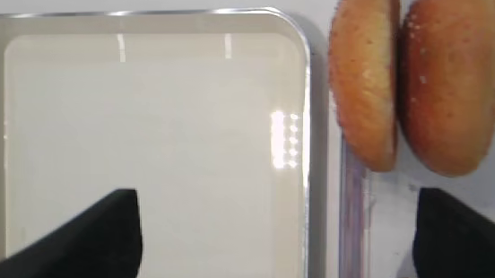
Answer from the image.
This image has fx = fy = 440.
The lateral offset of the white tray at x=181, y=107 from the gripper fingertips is 65 millimeters to the left.
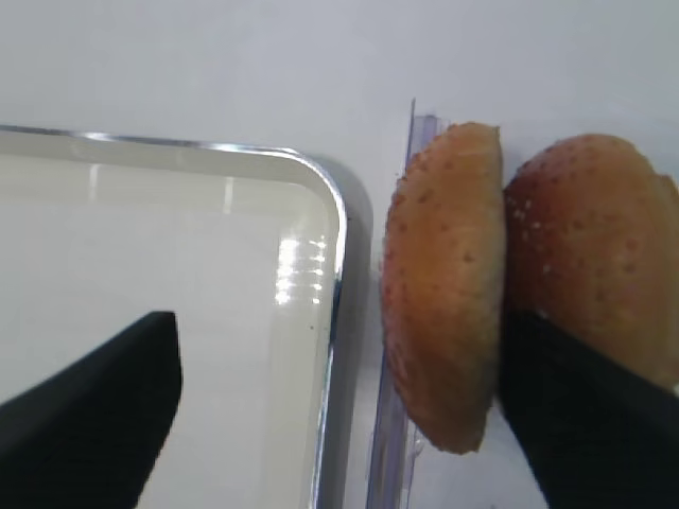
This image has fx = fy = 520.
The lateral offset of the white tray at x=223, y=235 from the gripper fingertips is 51 millimeters to the left.
